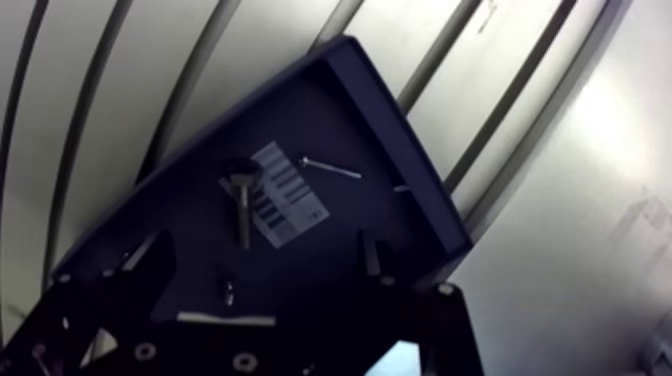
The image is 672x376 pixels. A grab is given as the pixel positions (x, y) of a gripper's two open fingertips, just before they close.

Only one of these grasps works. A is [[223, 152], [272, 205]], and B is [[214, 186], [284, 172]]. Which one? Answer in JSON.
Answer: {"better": "B", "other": "slips"}

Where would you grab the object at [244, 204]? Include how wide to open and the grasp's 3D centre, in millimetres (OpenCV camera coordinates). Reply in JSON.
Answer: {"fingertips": [[215, 204], [281, 203]], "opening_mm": 35, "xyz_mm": [-43, 3, 193]}

